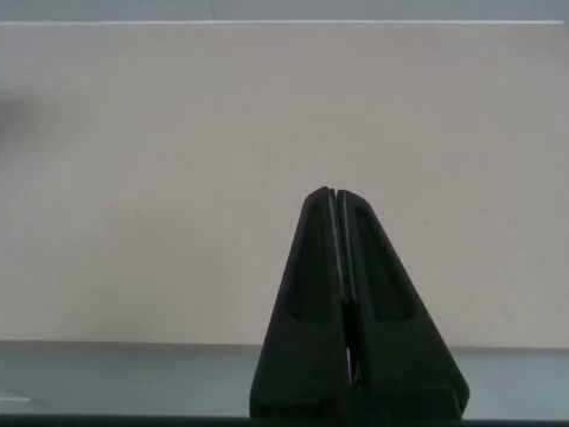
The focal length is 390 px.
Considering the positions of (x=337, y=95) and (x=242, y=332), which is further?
(x=337, y=95)

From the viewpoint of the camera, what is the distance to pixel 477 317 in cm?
32.6

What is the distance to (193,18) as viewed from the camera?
706 mm

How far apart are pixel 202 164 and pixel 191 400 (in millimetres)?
268

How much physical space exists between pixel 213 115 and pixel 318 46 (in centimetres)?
23.9

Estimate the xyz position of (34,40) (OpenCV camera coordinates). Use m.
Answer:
(-0.426, -0.296, 0.681)

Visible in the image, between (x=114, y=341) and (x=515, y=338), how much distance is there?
1.117 feet

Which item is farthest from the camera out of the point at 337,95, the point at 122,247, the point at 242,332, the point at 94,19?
the point at 94,19

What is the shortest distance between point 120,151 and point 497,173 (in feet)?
1.494

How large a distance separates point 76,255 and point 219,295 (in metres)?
0.155

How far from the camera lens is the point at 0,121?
1.762 feet

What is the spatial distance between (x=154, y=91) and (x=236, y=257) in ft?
1.053

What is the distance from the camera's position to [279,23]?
69.2 cm

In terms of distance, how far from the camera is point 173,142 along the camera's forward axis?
0.496 metres

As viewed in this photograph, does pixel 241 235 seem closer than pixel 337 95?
Yes

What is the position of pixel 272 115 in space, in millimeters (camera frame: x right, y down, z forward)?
(-15, -133, 525)

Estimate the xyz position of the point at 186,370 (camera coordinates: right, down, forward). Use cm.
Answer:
(-9.3, 15.0, 37.5)

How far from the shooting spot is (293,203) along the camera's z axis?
0.423 metres

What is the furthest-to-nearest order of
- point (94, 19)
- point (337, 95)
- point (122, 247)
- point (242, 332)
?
point (94, 19)
point (337, 95)
point (122, 247)
point (242, 332)

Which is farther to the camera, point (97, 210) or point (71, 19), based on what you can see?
point (71, 19)

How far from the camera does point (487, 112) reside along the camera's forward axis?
511mm

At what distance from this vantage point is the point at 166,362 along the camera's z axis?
0.364 m

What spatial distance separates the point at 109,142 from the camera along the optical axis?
500mm
